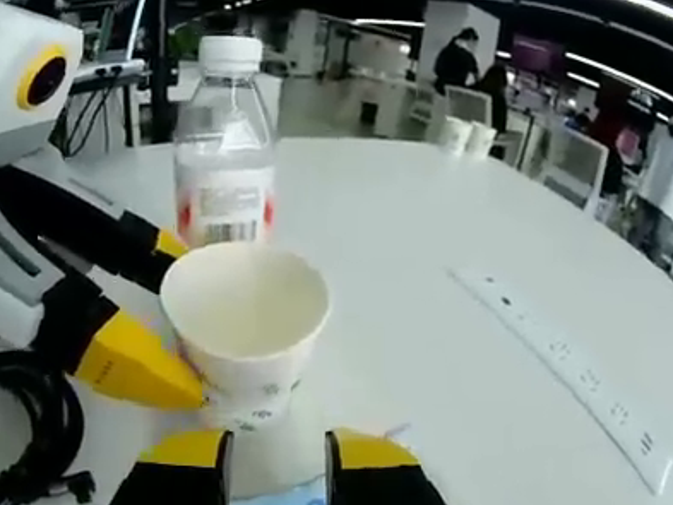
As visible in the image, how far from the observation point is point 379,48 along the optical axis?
4.792 metres

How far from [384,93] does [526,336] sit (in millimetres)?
4372

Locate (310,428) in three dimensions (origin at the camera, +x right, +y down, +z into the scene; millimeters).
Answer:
(-11, 94, 176)

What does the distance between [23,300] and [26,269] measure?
0.014 meters

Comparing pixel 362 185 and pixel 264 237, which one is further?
pixel 362 185

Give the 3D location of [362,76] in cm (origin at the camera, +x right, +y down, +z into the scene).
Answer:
(42.8, -240.9, 455.0)

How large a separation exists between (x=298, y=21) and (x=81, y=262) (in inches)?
223.29

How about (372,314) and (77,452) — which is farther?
(372,314)

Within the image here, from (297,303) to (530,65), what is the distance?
350.2 cm

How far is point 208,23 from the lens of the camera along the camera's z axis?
4.342 metres

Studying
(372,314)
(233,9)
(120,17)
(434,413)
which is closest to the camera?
(434,413)

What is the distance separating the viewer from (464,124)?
0.791 meters

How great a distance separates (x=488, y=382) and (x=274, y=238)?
0.737ft

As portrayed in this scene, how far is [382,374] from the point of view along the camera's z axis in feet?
0.722

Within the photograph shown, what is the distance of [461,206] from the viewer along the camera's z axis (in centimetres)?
51.3

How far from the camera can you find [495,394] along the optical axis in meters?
0.219

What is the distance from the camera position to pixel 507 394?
22.1 centimetres

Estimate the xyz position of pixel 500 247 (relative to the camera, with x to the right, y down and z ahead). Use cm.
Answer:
(20.7, -0.9, 42.1)

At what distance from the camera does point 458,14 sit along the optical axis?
4.296m

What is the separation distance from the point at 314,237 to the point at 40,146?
26.0cm

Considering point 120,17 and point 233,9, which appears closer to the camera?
point 120,17

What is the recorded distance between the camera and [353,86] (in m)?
4.676

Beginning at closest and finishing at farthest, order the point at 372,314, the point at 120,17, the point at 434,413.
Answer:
the point at 434,413 < the point at 372,314 < the point at 120,17
